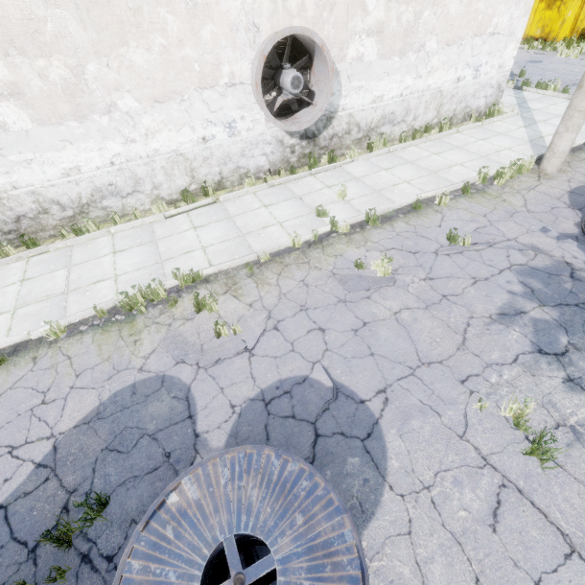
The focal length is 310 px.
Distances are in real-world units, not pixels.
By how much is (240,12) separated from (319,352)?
791 cm

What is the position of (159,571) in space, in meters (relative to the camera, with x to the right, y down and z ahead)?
(-1.11, 2.33, 2.54)

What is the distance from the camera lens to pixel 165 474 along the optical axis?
3.89 meters

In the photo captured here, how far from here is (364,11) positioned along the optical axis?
8253 millimetres

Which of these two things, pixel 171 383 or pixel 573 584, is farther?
pixel 171 383

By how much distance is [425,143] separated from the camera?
423 inches

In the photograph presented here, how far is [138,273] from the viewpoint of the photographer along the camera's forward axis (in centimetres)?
693

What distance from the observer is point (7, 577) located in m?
3.30

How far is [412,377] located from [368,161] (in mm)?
7778

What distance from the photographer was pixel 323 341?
5.12 m

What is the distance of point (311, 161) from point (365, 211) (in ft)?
12.2

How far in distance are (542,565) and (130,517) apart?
442 centimetres

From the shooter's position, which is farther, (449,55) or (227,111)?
(449,55)

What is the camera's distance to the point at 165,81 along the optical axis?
7389mm

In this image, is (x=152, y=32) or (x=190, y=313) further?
(x=152, y=32)

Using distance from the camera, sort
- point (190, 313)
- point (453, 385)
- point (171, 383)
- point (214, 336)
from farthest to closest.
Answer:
point (190, 313) > point (214, 336) > point (171, 383) > point (453, 385)

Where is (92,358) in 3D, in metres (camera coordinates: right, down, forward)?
(-3.45, 1.14, 5.34)

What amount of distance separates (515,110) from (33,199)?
16.3 m

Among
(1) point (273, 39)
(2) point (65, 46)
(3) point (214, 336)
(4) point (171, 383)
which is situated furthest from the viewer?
(1) point (273, 39)

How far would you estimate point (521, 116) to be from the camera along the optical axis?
11785 mm

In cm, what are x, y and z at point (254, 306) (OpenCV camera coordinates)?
(-72, 27, 586)

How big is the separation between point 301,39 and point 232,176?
394 centimetres

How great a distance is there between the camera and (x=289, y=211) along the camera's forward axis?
8.27 meters
